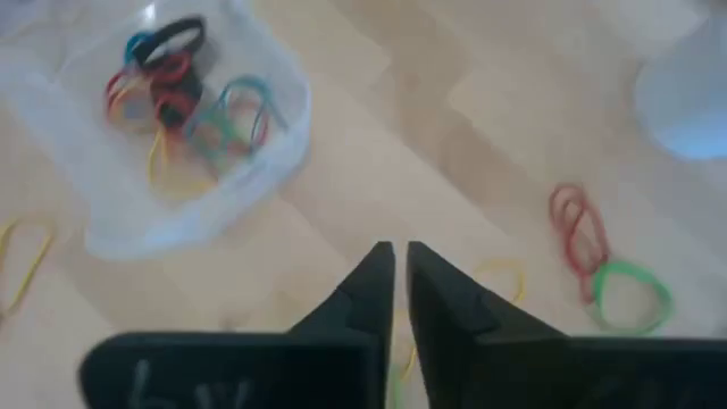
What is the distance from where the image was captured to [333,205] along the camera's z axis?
265 mm

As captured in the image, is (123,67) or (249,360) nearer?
(249,360)

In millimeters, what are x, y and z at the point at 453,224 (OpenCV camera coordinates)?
(67, 15, 267)

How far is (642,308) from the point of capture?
10.39 inches

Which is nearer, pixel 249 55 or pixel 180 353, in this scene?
pixel 180 353

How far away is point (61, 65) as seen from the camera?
0.271m

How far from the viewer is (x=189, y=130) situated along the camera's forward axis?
0.880 feet

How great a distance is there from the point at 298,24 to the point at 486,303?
0.278m

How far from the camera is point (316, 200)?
0.869ft

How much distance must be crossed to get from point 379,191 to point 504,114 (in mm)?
115

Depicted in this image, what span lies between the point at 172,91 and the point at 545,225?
291mm

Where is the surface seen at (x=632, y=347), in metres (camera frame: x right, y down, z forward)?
(0.026, 0.014, 0.036)

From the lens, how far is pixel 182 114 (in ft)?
0.884

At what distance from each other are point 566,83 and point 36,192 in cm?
40.0

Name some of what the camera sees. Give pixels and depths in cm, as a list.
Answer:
- bin (194, 125): 26.9 cm

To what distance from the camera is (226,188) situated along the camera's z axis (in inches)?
10.35

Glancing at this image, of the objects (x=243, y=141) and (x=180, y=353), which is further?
(x=243, y=141)

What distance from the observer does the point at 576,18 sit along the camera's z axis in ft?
0.985
